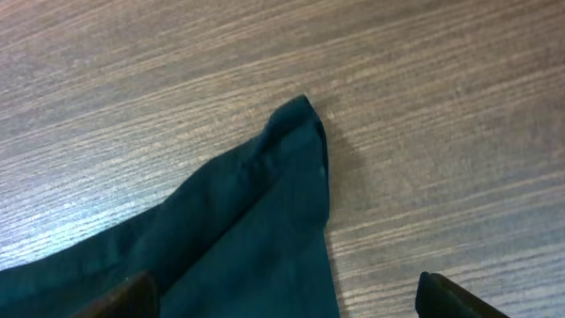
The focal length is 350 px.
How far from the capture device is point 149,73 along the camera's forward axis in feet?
0.66

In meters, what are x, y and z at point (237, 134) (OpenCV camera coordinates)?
(-0.023, -0.012, 0.182)

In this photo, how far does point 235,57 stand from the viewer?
19.1 cm

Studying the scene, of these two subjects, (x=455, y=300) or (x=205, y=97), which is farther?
(x=205, y=97)

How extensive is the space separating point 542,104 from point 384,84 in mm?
70

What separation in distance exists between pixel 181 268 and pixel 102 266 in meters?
0.04

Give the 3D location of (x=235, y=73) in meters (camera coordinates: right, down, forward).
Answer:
(-0.026, -0.047, 0.189)

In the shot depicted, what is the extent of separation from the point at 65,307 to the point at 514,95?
0.24 metres

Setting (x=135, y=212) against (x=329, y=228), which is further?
(x=135, y=212)

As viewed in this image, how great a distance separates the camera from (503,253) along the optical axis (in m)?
0.14

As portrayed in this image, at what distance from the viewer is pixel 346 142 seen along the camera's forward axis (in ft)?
0.55

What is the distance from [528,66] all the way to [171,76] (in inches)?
7.17

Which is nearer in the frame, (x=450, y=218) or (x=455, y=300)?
(x=455, y=300)

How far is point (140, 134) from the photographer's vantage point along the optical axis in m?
0.20

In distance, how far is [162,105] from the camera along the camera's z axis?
19.6 cm

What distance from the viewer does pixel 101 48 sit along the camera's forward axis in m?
0.21

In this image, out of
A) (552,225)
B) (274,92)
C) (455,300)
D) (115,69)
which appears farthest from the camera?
(115,69)

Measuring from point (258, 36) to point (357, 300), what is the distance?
0.469 ft

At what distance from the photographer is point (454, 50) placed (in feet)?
0.54

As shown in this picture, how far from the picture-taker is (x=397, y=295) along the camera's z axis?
0.492 ft

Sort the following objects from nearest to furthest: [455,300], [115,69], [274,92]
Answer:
[455,300]
[274,92]
[115,69]

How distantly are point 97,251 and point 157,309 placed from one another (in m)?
0.11

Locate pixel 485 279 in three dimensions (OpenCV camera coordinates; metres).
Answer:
(0.087, 0.051, 0.143)
